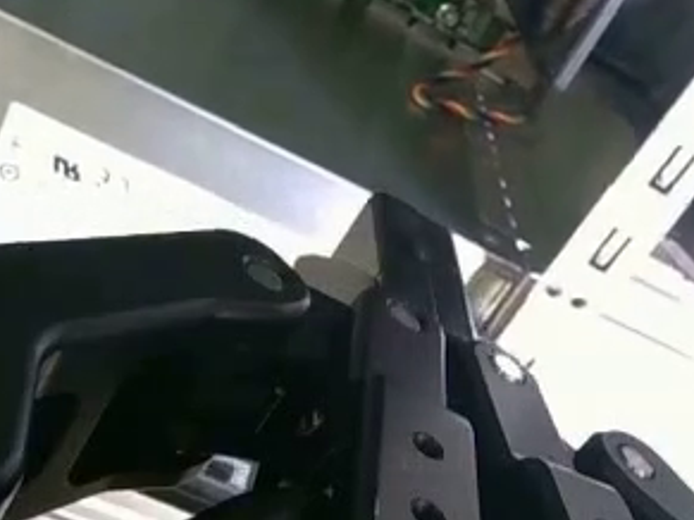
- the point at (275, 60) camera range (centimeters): 25.9
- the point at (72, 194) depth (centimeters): 22.2
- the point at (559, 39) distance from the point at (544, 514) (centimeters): 14.6
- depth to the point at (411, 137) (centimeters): 26.2
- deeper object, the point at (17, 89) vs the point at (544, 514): point at (17, 89)
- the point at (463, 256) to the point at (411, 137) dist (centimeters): 5.0
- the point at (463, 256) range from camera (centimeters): 22.7
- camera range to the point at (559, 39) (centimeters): 21.4
